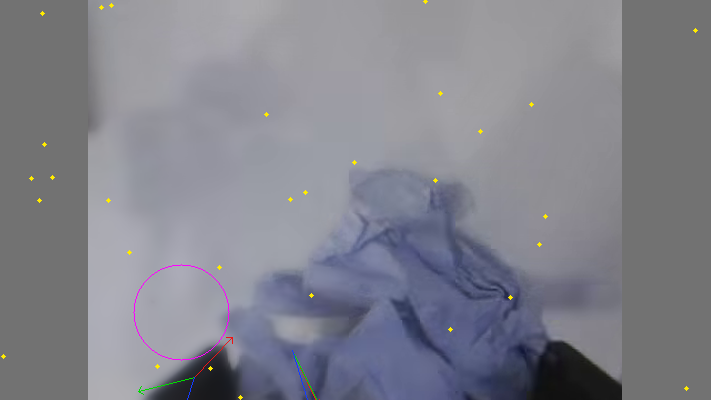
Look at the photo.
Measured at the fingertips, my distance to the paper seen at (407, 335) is 0.5 inches.
